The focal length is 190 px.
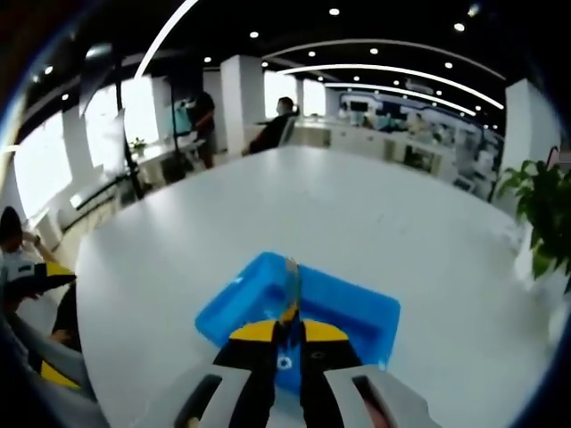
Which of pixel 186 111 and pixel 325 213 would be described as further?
pixel 186 111

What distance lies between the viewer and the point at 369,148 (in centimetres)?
213.1

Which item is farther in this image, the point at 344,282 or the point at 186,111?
the point at 186,111

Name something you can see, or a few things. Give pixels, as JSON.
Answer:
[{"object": "tweezers", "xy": [292, 283]}]

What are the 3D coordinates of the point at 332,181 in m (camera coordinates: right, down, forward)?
(0.138, -0.140, 0.565)

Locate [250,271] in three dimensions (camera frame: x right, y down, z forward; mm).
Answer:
(-43, 51, 208)

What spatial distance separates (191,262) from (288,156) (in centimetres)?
69.4

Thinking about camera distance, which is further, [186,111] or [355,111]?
[355,111]

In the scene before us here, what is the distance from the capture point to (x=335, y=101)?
4.869 metres

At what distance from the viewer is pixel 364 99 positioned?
4283 millimetres

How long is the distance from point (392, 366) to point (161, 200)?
680mm

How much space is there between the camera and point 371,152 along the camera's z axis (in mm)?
2148

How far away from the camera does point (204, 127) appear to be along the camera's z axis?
199.0 cm

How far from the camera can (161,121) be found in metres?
2.843

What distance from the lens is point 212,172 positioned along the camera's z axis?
689 mm

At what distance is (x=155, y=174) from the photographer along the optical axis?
208.4 centimetres

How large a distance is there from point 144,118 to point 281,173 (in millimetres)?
3948

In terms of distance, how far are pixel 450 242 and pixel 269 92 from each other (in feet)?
16.258
